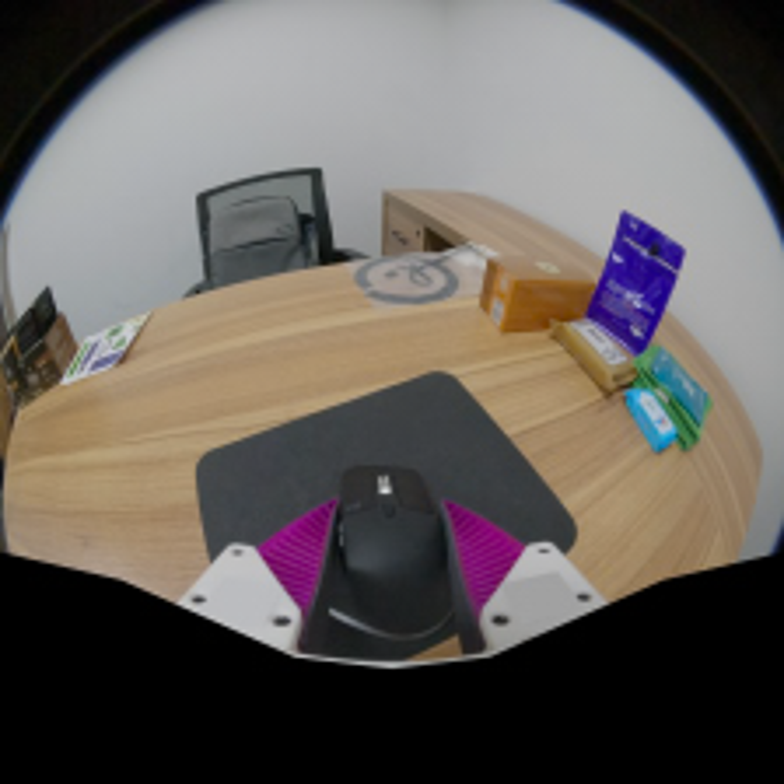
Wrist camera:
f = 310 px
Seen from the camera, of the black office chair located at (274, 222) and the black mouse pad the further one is the black office chair.
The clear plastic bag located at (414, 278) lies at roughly forty-five centimetres from the camera.
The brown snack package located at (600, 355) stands three centimetres high.
